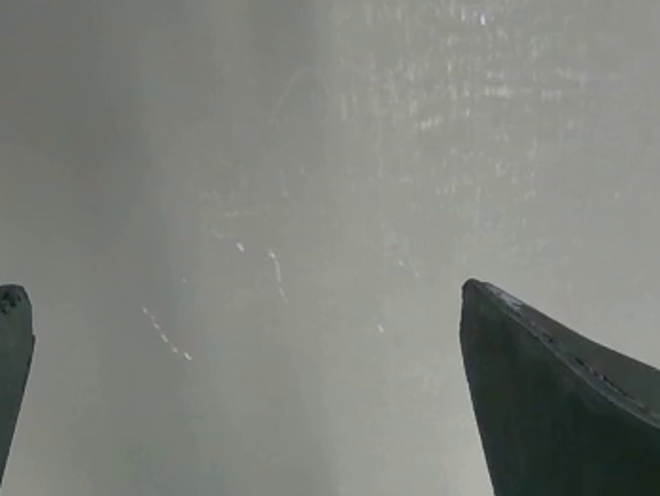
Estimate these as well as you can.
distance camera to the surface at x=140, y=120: 9.6 in
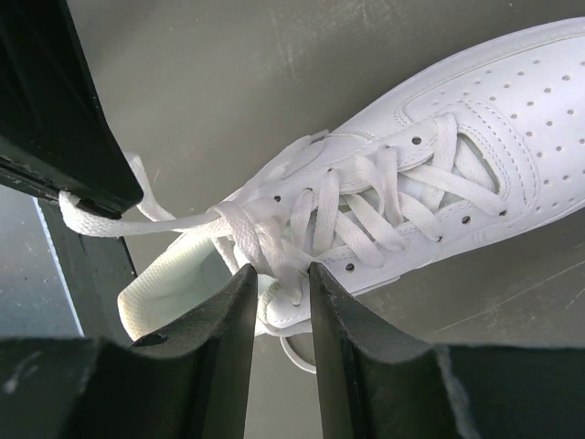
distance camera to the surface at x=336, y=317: 3.5 in
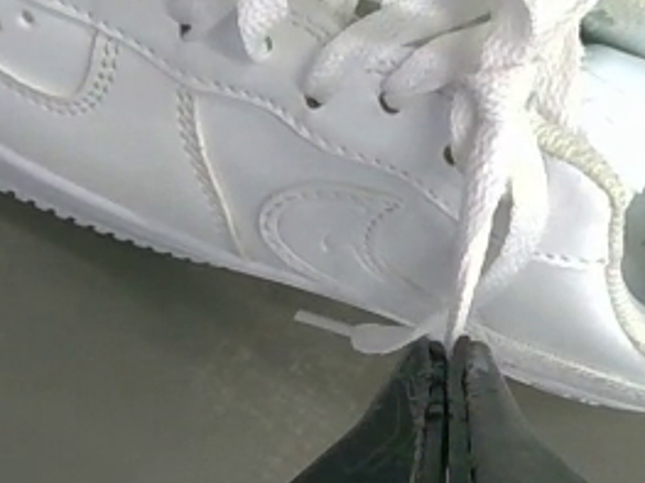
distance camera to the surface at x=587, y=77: 6.4 in
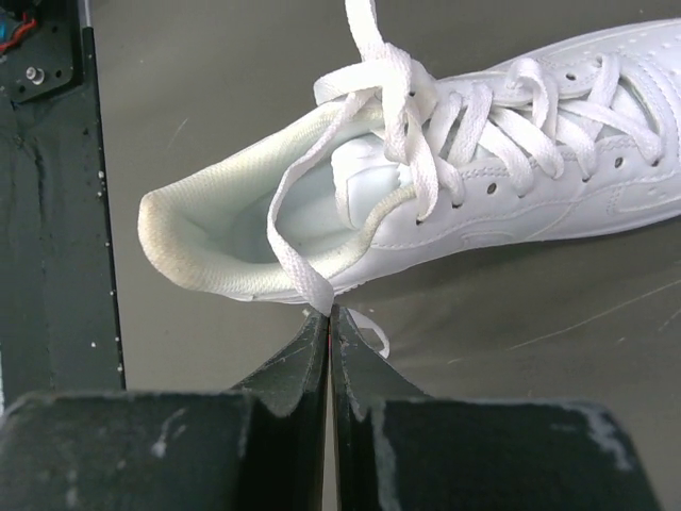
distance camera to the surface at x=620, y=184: 6.1 in
